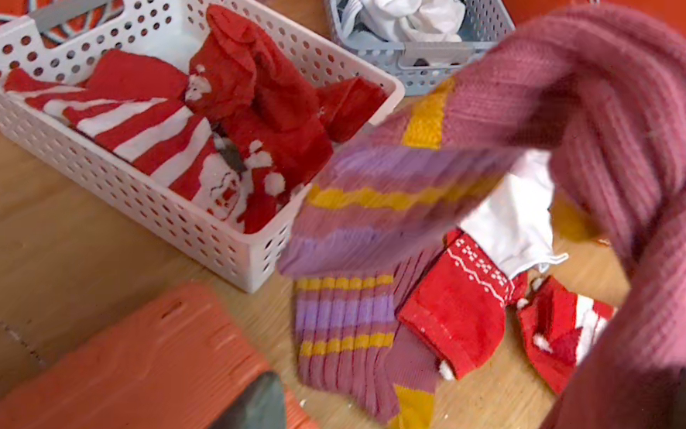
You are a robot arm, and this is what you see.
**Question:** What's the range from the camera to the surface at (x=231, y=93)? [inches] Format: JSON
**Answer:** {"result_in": 18.3}

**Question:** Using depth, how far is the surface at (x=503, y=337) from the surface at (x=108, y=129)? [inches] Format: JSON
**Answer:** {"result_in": 13.6}

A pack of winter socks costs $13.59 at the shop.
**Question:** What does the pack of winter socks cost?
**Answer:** The pack of winter socks costs $13.59.

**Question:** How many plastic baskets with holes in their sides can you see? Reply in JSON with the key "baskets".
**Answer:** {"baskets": 2}

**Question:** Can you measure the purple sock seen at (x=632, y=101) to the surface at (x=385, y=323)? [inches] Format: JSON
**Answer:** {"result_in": 14.8}

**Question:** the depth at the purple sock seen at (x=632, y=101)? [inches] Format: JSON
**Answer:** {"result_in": 3.1}

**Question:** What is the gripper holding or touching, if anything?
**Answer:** a striped pink and purple sock

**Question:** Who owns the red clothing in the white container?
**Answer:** I can't tell from the photo who owns it.

